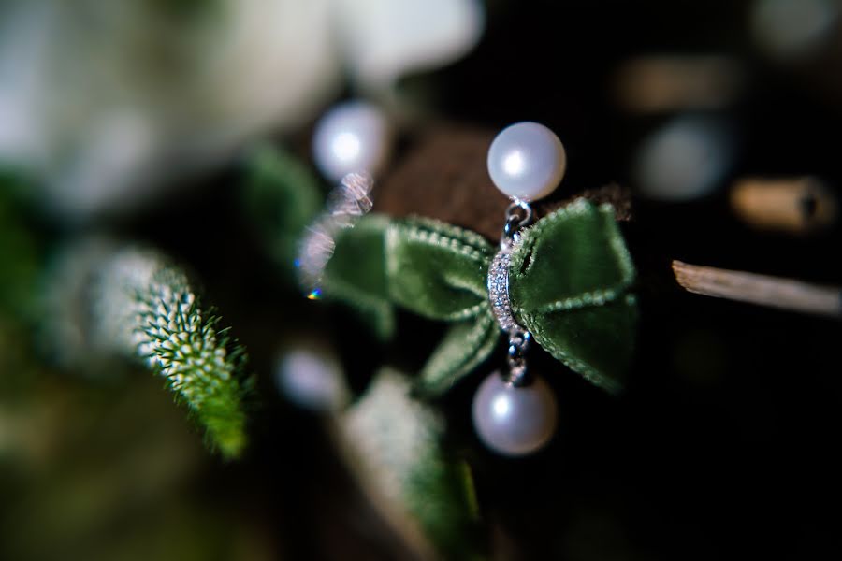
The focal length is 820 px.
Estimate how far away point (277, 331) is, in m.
0.106
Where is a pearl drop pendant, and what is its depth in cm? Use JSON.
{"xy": [515, 415], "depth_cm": 8.0}
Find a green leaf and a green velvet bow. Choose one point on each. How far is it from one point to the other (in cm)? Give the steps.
Green leaf: at (173, 340), depth ≈ 7.9 cm
Green velvet bow: at (456, 288), depth ≈ 8.0 cm
Offset across the image ≈ 2.8 cm
Depth offset = 8.0 − 7.9 = 0.1 cm
Straight-line distance = √(offset across the image² + depth offset²) = √(2.8² + 0.1²) = 2.8 cm
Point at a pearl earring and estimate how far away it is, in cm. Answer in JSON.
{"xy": [517, 389], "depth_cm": 8.0}
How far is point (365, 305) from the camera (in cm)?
8.5
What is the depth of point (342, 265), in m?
0.085
